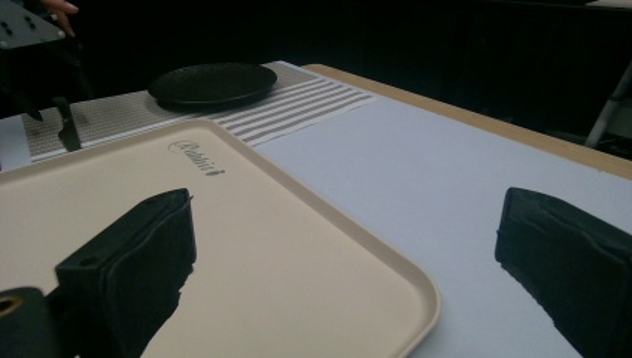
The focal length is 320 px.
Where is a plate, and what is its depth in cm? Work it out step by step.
Pixel: (209, 84)
Edges: (151, 84), (273, 84)
Apparent span = 273 - 151 = 122 px
Actual span ≈ 19.9 cm
Depth = focal length · actual span / apparent span = 320 · 19.9 / 122 = 52.2 cm
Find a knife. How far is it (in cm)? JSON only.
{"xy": [69, 136], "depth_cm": 41.4}
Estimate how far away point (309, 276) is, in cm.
22.7
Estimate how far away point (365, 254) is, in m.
0.242
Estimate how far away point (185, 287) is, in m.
0.222
